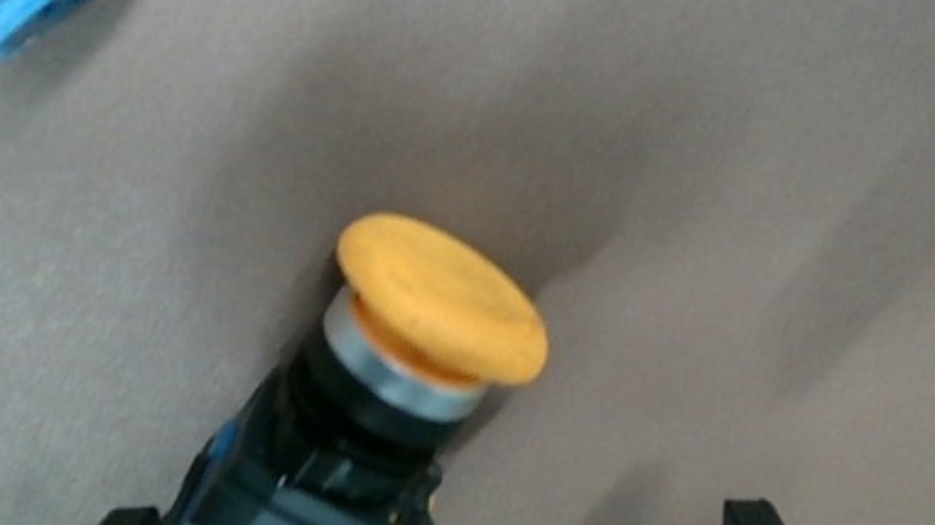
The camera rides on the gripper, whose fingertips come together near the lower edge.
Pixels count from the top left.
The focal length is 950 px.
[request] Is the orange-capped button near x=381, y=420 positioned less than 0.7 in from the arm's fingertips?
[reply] no
